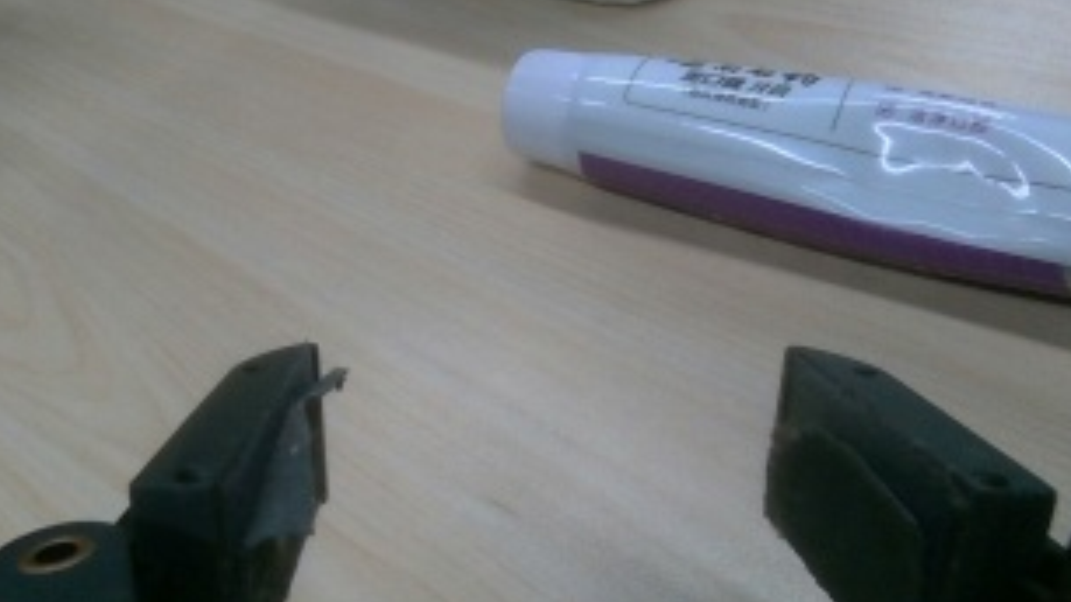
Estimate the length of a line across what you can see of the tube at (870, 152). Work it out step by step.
True span ≈ 3.5 cm
Endpoints: (852, 258), (883, 86)
Apparent span = sqrt((883 - 852)^2 + (258 - 86)^2) = 175 px
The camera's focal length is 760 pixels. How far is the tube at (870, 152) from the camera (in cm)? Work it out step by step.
Distance = focal length * true span / apparent span = 760 * 3.5 / 175 = 15.2 cm
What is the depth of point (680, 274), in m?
0.175
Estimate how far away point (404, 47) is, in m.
0.254
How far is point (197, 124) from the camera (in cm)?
25.6
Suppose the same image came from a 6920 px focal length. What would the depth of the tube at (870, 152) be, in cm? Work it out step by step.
Distance = focal length * true span / apparent span = 6920 * 3.5 / 175 = 138.4 cm
